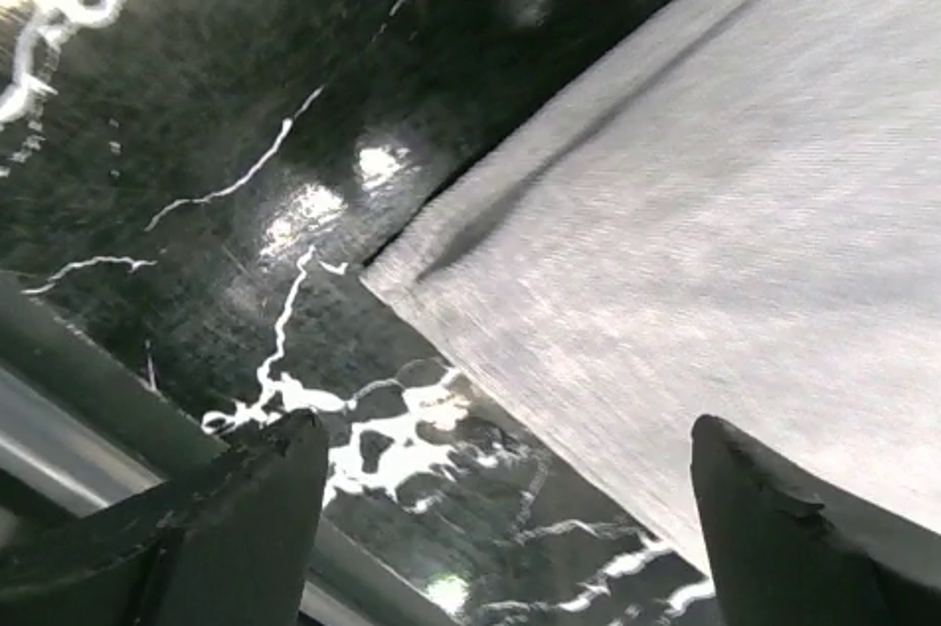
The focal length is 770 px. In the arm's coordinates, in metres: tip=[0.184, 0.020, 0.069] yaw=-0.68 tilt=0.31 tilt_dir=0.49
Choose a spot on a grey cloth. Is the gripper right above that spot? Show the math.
Grey cloth: pixel (839, 212)
Spot straight below the gripper: (487, 283)
Gap right in the picture ~ 0.089 m
Gap up in the picture ~ 0.018 m
Picture right, in the arm's axes = (cos(yaw), sin(yaw)) = (cos(-0.68), sin(-0.68)) = (0.778, -0.629)
Picture up, in the arm's axes = (-sin(yaw), cos(yaw)) = (0.629, 0.778)
Move = gap right * picture right + gap up * picture up = 0.089 * (0.778, -0.629) + 0.018 * (0.629, 0.778) = (0.081, -0.042) m
New position = tip + move = (0.184, 0.020) + (0.081, -0.042) = (0.265, -0.022) m
Distance to move = sqrt(0.081**2 + (-0.042)**2) = 0.091 m
Lined up (within 0.02 m)? 0.091 >= 0.02, so no
